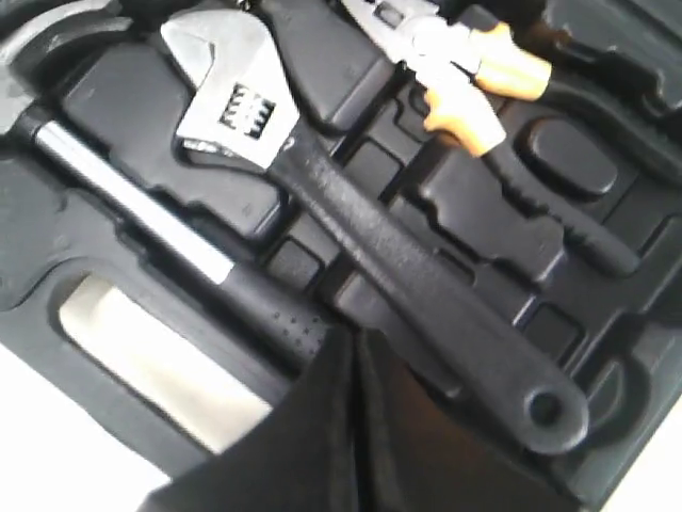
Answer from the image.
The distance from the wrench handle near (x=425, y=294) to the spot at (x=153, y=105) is 11.7 centimetres.
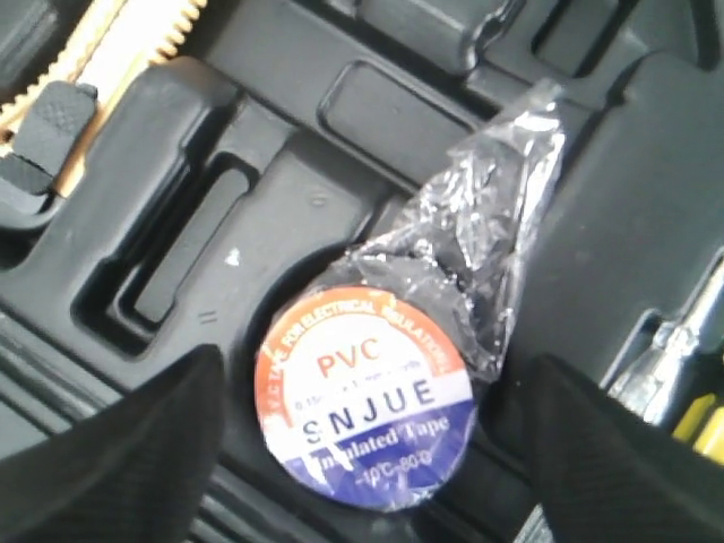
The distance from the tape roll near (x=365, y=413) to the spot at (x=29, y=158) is 10.2 centimetres.
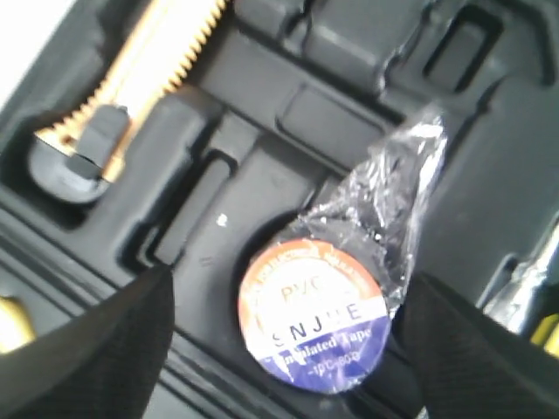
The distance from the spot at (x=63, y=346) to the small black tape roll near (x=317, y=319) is 7.3 centimetres.
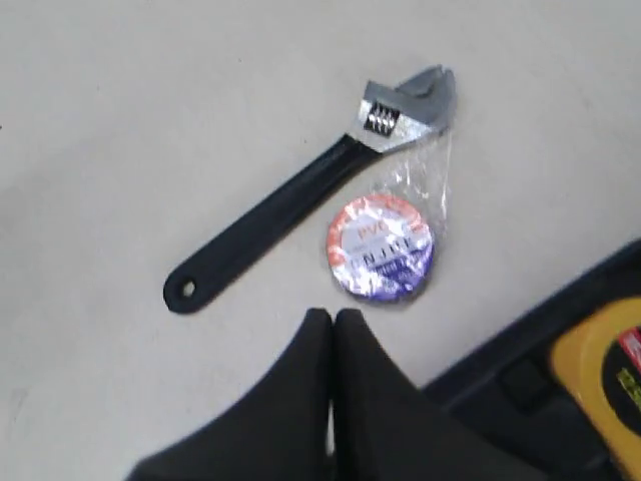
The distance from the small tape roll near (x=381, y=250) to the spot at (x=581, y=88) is 13.2 centimetres.
